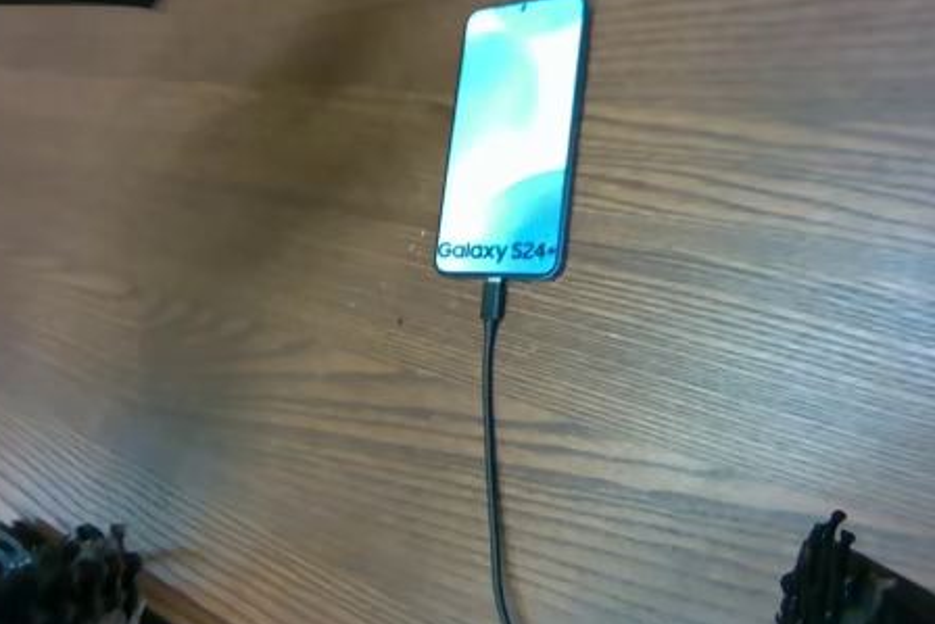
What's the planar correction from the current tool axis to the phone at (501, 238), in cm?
1.8 centimetres to the right / 4.0 centimetres down
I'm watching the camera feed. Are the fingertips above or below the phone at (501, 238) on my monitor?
Below
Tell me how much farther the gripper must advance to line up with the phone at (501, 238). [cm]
Around 27.8 centimetres
